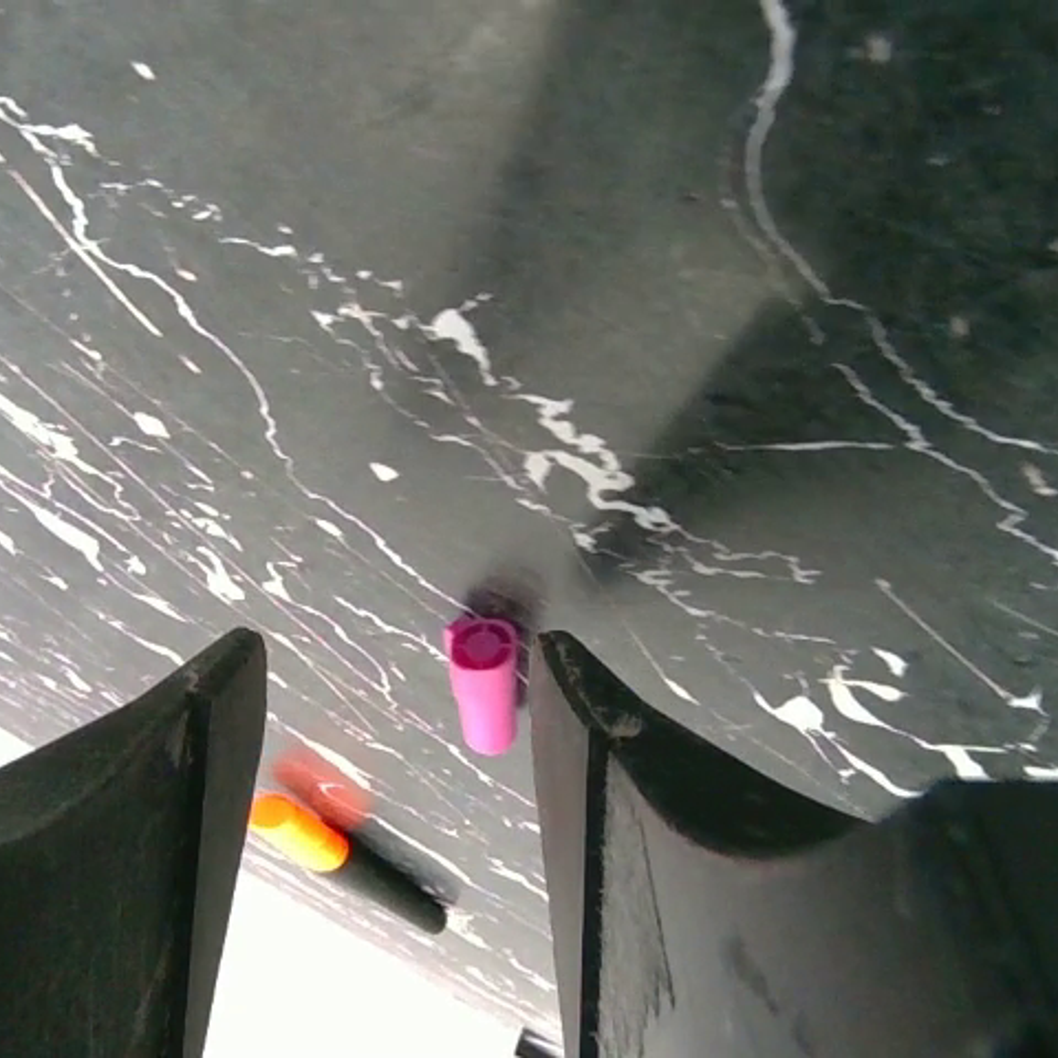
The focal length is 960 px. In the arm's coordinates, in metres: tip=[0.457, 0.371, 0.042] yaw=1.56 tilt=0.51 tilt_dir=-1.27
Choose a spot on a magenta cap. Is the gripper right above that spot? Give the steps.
Magenta cap: at (483, 638)
Going straight down, the gripper lands at: (447, 559)
Error right in the image ≈ 0.010 m
Error up in the image ≈ -0.013 m
Image right, in the arm's axes = (cos(yaw), sin(yaw)) = (cos(1.56), sin(1.56)) = (0.011, 1.000)
Image up, in the arm's axes = (-sin(yaw), cos(yaw)) = (-1.000, 0.011)
Move = error right × image right + error up × image up = 0.010 × (0.011, 1.000) + (-0.013) × (-1.000, 0.011) = (0.013, 0.010) m
New position = tip + move = (0.457, 0.371) + (0.013, 0.010) = (0.470, 0.381) m
Length of the move = √(0.013² + 0.010²) = 0.016 m
Lined up (within 0.02 m)? 0.016 < 0.02, so yes
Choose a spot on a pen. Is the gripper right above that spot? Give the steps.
Pen: at (281, 821)
Going straight down, the gripper lands at: (447, 559)
Error right in the image ≈ -0.059 m
Error up in the image ≈ -0.220 m
Image right, in the arm's axes = (cos(yaw), sin(yaw)) = (cos(1.56), sin(1.56)) = (0.011, 1.000)
Image up, in the arm's axes = (-sin(yaw), cos(yaw)) = (-1.000, 0.011)
Move = error right × image right + error up × image up = -0.059 × (0.011, 1.000) + (-0.220) × (-1.000, 0.011) = (0.219, -0.061) m
New position = tip + move = (0.457, 0.371) + (0.219, -0.061) = (0.676, 0.310) m
Length of the move = √(0.219² + (-0.061)²) = 0.227 m
Lined up (within 0.02 m)? 0.227 ≥ 0.02, so no
